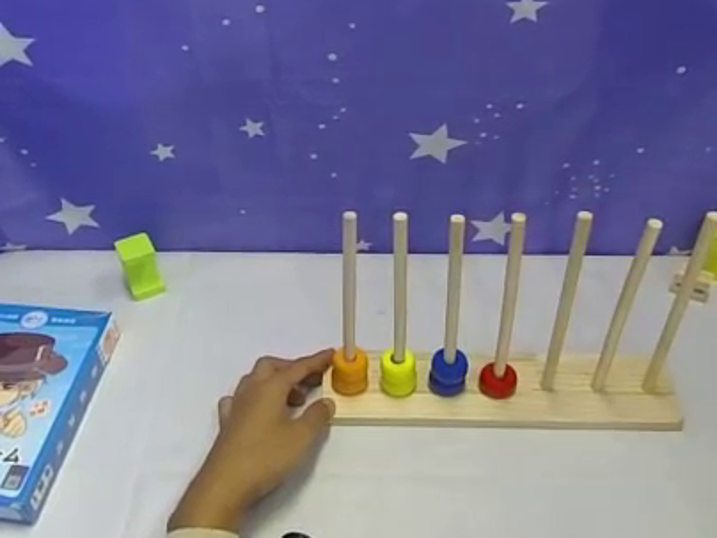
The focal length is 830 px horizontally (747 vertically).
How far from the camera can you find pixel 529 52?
0.613m

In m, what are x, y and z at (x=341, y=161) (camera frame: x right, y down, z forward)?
(-0.014, -0.103, 0.704)

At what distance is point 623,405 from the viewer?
667mm

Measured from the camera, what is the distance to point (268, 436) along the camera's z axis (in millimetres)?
588

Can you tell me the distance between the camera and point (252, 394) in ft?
2.055

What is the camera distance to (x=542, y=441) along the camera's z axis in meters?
0.648

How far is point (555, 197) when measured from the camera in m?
0.747

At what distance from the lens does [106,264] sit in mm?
791

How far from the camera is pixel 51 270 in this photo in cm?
78.3

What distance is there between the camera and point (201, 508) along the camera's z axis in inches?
21.72

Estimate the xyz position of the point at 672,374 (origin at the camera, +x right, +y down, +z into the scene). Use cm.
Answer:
(25.2, 9.2, 69.3)

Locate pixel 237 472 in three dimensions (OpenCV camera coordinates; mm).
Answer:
(-80, 148, 567)
